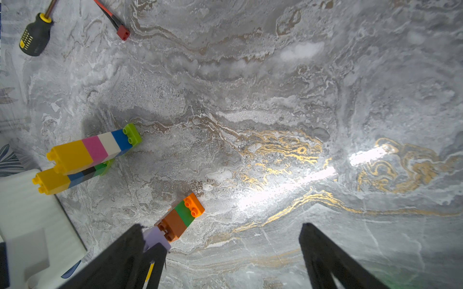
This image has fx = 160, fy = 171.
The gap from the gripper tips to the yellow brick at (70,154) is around 220 millimeters.
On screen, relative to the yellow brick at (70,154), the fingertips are lower.
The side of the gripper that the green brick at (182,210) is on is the left.
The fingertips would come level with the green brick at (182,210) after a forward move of 104 millimeters.
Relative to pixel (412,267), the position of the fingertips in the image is higher.
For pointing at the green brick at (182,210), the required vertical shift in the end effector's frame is down.
